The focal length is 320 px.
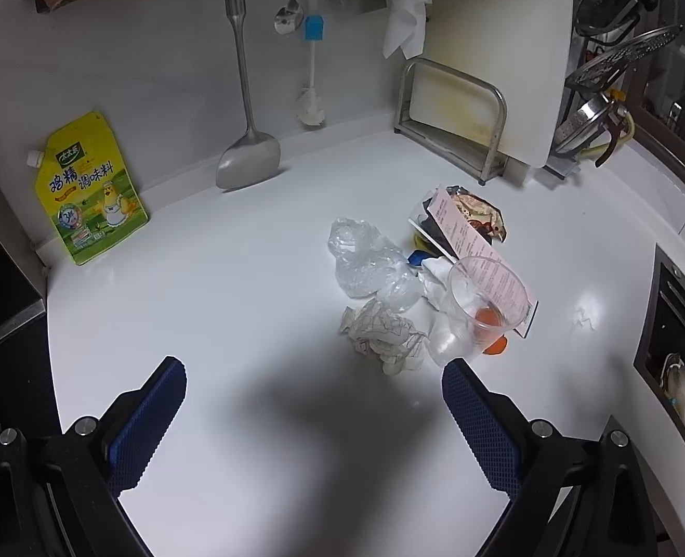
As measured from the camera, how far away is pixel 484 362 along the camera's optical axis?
288 mm

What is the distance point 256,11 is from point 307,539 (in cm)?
55.6

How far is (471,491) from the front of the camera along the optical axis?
0.209 m

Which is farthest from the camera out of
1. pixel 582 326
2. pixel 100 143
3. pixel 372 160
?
pixel 372 160

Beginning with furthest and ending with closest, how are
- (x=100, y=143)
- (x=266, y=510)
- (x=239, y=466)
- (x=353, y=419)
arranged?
(x=100, y=143) > (x=353, y=419) > (x=239, y=466) > (x=266, y=510)

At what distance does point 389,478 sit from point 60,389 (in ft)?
1.096

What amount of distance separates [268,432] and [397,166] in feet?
1.433

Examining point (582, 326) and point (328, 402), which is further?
point (582, 326)

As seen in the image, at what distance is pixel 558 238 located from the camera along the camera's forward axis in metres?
0.423

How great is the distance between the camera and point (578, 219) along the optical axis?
467mm

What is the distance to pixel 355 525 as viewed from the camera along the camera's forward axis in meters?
0.190

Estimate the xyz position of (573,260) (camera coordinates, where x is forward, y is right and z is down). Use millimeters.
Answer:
(394, 356, -24)

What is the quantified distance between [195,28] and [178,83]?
0.249ft

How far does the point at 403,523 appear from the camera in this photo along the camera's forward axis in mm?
192

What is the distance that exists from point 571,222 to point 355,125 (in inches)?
17.14

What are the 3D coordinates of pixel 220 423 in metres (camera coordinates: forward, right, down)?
(0.234, -0.100, 0.124)

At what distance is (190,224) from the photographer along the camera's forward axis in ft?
1.259

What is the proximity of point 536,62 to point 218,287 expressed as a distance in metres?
0.526

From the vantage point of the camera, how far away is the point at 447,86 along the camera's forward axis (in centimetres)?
45.1

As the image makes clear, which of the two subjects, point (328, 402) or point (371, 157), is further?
point (371, 157)

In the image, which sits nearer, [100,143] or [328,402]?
[328,402]

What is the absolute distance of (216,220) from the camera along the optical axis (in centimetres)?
39.2

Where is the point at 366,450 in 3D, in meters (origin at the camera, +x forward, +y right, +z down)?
(0.232, 0.021, 0.140)
